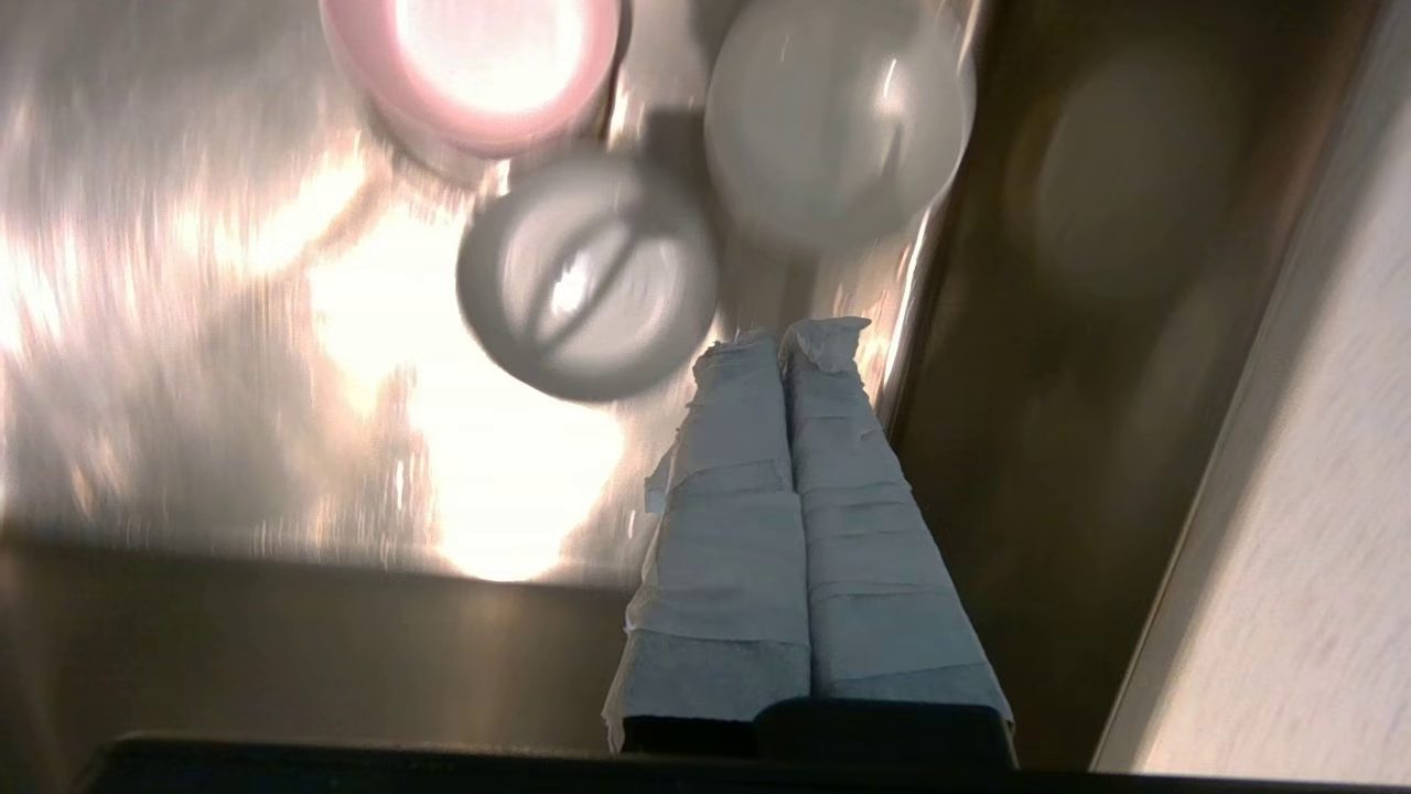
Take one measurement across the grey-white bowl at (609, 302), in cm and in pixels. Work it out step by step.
True size ≈ 12.3 cm
Edges: (521, 181), (663, 377)
Size in the image = √((663 - 521)² + (377 - 181)²) = 242 px
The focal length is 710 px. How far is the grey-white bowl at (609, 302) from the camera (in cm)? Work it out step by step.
Distance from the camera = focal length × true size / size in the image = 710 × 12.3 / 242 = 36.1 cm
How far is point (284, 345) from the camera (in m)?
0.368
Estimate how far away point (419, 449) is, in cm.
38.5
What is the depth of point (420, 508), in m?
0.390
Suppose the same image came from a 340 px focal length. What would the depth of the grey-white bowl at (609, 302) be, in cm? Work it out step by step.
Distance from the camera = focal length × true size / size in the image = 340 × 12.3 / 242 = 17.3 cm
